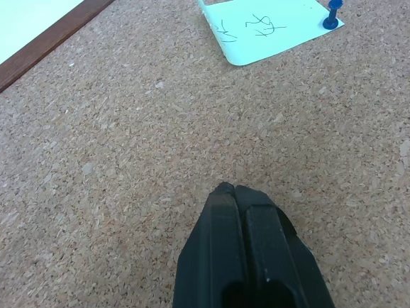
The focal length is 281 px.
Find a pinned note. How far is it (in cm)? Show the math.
Position in the image: (267, 27)
Opposite edges: (212, 33), (327, 33)
Size in pixels = 327 - 212 = 115 px
Actual size ≈ 6.0 cm
Distance = focal length * actual size / size in pixels = 281 * 6.0 / 115 = 14.7 cm
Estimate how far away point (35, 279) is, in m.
0.10
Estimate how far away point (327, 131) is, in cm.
11.5
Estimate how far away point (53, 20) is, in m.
0.18
